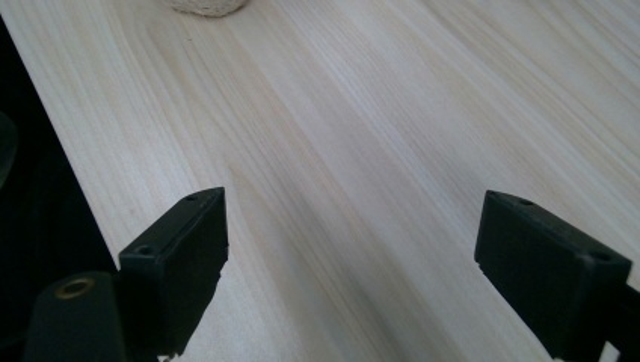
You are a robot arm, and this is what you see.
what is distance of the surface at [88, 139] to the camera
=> About 17.0cm.
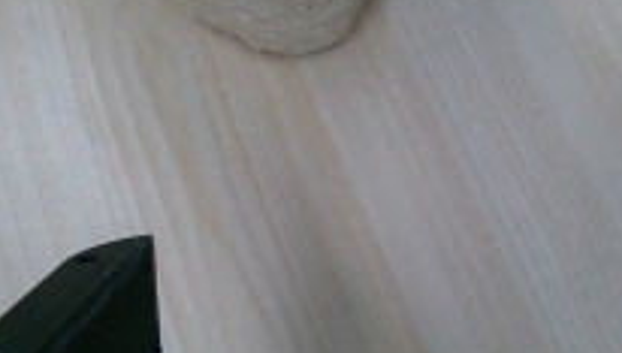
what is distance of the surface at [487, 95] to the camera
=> About 17.8cm.
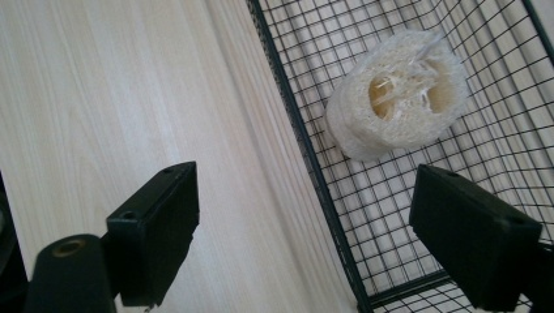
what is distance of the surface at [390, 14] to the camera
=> About 24.1cm.
